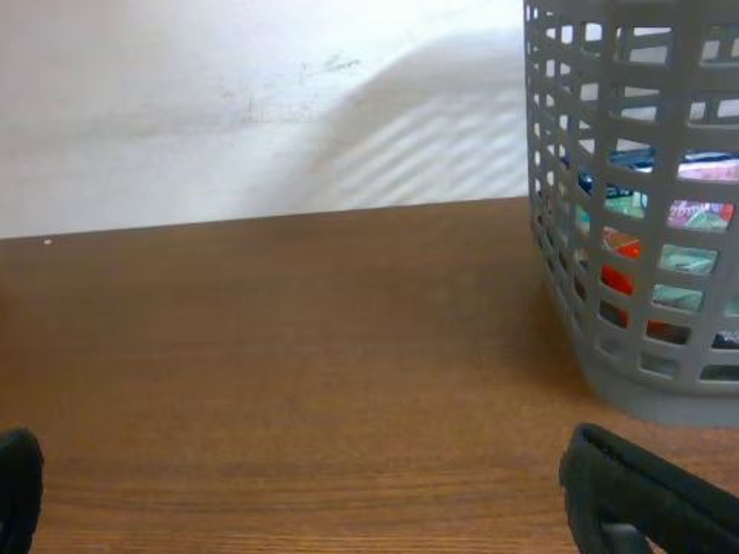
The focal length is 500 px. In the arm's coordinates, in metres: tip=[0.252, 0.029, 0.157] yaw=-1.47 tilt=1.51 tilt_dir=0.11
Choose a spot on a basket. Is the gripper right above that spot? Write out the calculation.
Basket: pixel (668, 79)
Going straight down, the gripper lands: below the picture
Error right in the picture ≈ 0.140 m
Error up in the picture ≈ 0.140 m
Picture right, in the arm's axes = (cos(yaw), sin(yaw)) = (cos(-1.47), sin(-1.47)) = (0.101, -0.995)
Picture up, in the arm's axes = (-sin(yaw), cos(yaw)) = (0.995, 0.101)
Move = error right × picture right + error up × picture up = 0.140 × (0.101, -0.995) + 0.140 × (0.995, 0.101) = (0.153, -0.125) m
Goal = tip + move = (0.252, 0.029) + (0.153, -0.125) = (0.405, -0.096) m
Distance to move = √(0.153² + (-0.125)²) = 0.198 m
Lined up (within 0.02 m)? 0.198 ≥ 0.02, so no
